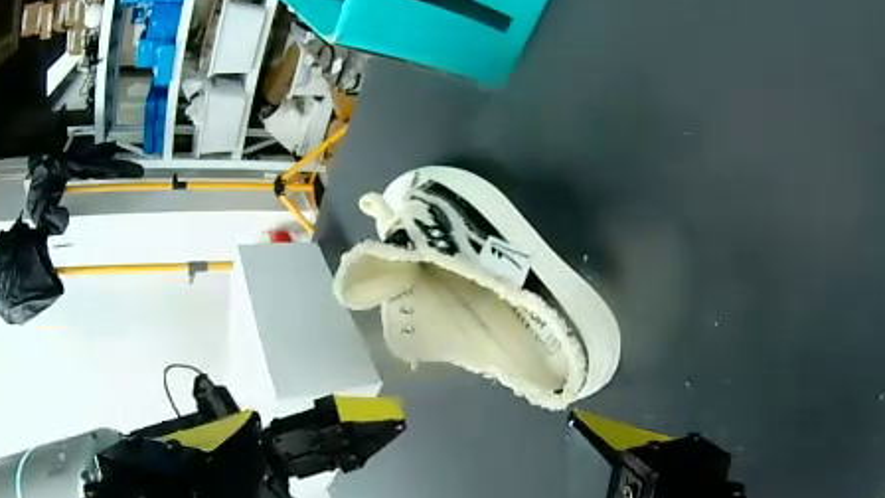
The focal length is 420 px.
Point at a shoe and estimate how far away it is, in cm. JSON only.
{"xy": [475, 301], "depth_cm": 29.7}
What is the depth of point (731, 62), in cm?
16.6
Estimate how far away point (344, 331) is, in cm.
57.0
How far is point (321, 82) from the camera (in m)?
2.073
